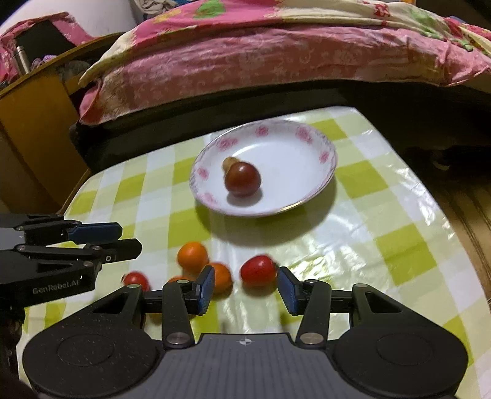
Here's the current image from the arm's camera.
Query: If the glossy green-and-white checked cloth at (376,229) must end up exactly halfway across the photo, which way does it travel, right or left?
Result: Left.
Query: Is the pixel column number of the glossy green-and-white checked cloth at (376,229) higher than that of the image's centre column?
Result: Yes.
